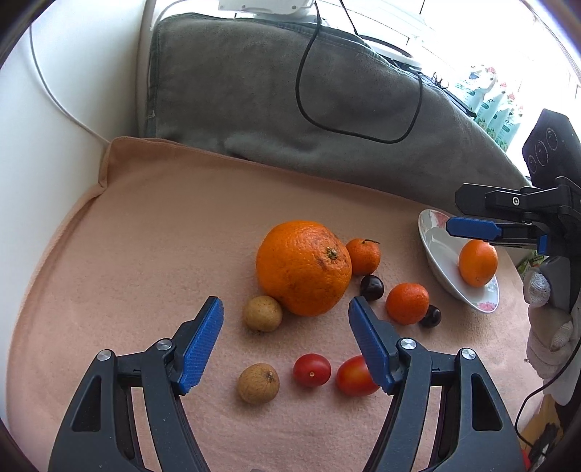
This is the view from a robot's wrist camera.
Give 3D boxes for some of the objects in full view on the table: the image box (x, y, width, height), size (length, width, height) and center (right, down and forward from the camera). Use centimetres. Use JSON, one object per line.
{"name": "red tomato", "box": [293, 353, 39, 34], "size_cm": [2.3, 2.2, 1.7], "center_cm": [1.3, 8.9, 12.7]}
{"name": "large orange fruit", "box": [256, 221, 96, 95], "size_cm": [6.5, 5.2, 5.0], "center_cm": [0.7, 2.7, 16.0]}

